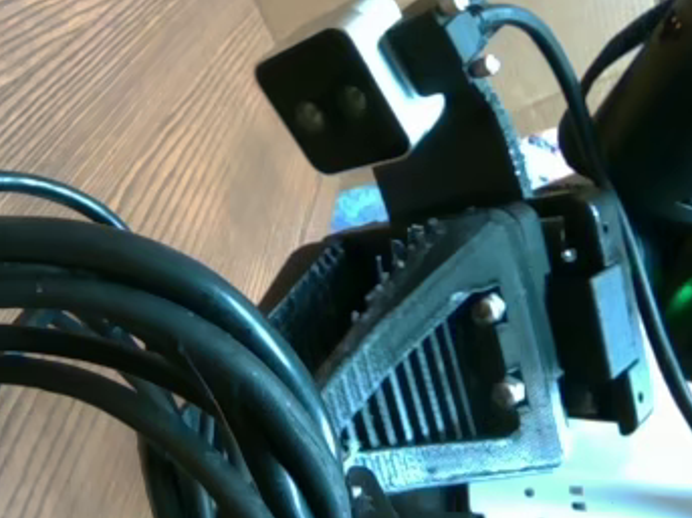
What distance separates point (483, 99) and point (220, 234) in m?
0.409

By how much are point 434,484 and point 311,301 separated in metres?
0.062

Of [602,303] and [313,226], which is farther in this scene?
[313,226]

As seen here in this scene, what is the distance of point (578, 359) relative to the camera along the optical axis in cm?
16.8

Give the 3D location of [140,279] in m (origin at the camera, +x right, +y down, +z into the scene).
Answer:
(-0.021, 0.002, 0.067)

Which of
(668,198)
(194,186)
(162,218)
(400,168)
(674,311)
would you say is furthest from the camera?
(194,186)

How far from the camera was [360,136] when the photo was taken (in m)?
0.185

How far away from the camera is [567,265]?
169 millimetres

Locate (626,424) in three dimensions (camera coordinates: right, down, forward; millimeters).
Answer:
(73, 43, 171)

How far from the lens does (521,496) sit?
1.279 feet

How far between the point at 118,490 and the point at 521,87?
0.668 meters

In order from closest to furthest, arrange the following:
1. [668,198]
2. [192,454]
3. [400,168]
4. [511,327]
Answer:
1. [192,454]
2. [511,327]
3. [400,168]
4. [668,198]

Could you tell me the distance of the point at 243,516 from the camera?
0.215ft

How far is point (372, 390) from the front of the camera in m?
0.140

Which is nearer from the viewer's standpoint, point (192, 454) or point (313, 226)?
point (192, 454)

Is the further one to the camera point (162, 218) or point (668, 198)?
point (162, 218)

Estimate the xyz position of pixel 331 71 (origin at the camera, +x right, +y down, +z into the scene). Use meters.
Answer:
(-0.004, -0.051, 0.177)

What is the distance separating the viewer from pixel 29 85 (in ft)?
1.277

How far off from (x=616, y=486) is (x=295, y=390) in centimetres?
39.1

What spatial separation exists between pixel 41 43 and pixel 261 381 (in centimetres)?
41.5

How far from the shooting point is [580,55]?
0.795m

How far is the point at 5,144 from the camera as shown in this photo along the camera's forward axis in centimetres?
36.0
